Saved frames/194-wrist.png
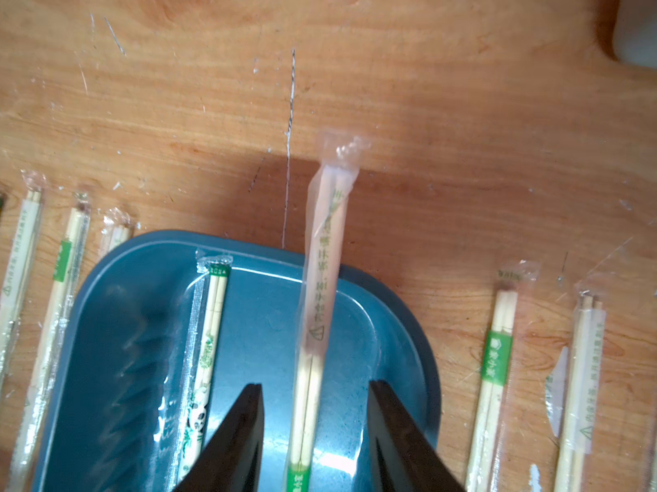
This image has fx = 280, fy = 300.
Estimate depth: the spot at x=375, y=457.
8.5 cm
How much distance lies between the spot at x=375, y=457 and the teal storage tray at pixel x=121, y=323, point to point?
14.4 cm
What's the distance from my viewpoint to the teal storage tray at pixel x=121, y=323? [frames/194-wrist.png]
14.7 cm
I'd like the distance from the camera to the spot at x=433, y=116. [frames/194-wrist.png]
17.8 cm
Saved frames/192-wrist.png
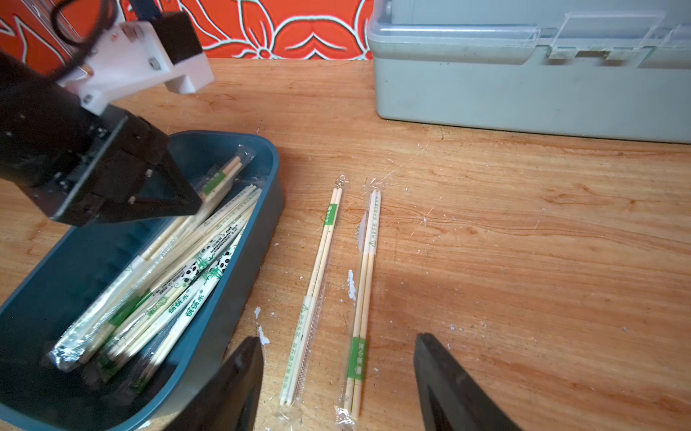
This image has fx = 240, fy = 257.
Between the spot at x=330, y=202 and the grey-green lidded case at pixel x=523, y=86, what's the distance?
24.3 cm
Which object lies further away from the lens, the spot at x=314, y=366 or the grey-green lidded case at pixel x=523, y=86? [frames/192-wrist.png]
The grey-green lidded case at pixel x=523, y=86
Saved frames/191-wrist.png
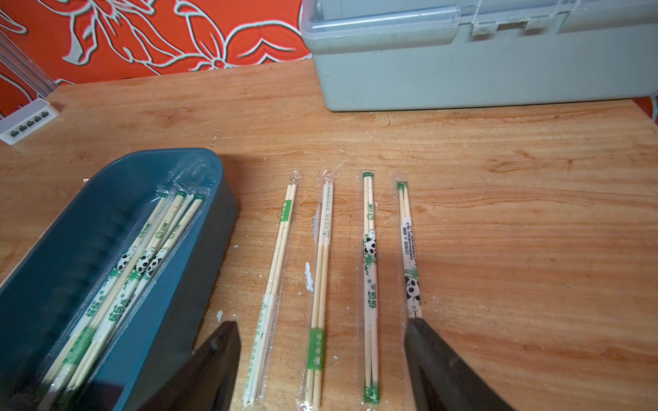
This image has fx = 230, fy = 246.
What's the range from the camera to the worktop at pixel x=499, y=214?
23.0 cm
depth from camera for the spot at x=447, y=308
19.4 cm
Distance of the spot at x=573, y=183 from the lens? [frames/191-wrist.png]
23.5 cm
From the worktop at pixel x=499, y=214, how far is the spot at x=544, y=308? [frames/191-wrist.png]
8.2 cm
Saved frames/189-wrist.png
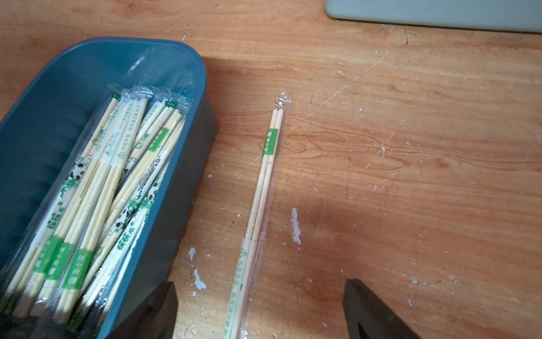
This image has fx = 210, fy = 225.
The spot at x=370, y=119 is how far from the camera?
20.9 cm
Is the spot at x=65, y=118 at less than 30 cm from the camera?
Yes
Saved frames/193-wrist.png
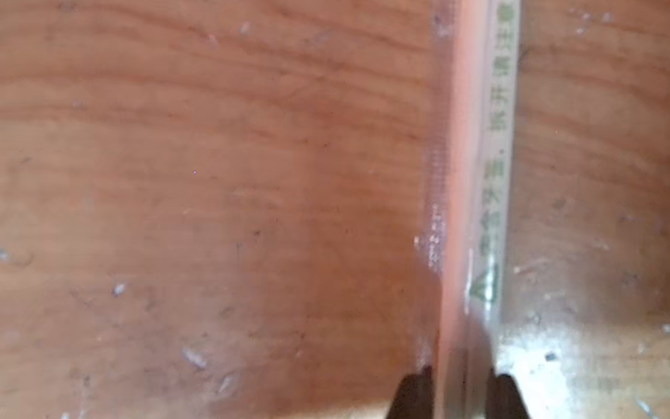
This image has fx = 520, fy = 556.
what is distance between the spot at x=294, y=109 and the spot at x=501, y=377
5.8 cm
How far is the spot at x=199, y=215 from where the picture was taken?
10.4 cm
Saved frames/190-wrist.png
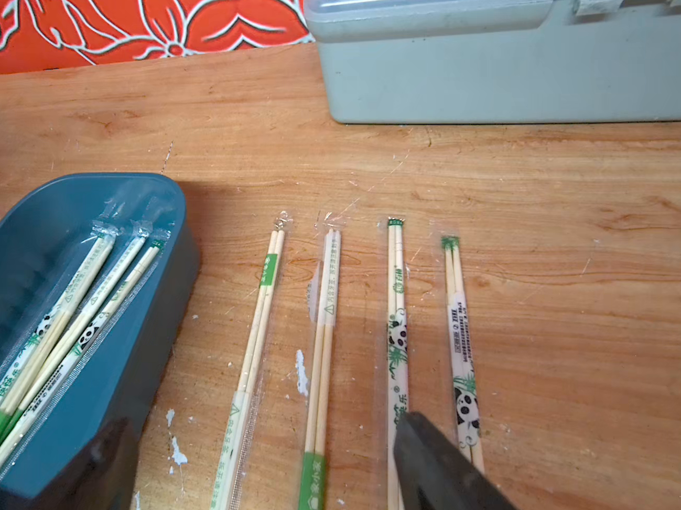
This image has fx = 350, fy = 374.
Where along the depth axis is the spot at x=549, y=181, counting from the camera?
31.4 cm
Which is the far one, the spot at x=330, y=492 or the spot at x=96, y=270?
The spot at x=96, y=270
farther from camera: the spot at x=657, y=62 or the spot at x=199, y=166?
The spot at x=199, y=166
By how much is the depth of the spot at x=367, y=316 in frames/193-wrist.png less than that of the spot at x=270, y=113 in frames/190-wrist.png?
28.6 cm
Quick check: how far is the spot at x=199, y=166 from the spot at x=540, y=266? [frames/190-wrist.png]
30.7 cm
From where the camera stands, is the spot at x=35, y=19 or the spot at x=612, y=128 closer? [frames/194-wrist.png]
The spot at x=612, y=128
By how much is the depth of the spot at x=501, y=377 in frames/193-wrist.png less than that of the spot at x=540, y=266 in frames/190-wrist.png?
18.0 cm
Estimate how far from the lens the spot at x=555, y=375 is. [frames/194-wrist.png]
16.9 cm
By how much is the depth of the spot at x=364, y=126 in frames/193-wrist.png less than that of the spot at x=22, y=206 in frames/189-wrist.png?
8.1 cm
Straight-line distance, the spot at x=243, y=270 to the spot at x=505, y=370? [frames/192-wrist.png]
22.1 cm
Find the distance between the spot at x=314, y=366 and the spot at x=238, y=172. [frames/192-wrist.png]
21.4 cm
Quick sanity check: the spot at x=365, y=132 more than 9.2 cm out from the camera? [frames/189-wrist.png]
Yes
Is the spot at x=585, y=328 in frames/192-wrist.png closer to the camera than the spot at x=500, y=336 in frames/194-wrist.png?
No
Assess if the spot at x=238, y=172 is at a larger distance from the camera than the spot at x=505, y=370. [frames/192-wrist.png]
Yes
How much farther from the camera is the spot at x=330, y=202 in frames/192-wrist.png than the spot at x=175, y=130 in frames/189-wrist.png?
6.8 cm
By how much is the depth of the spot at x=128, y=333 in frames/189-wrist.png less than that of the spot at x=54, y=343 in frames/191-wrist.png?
15.4 cm
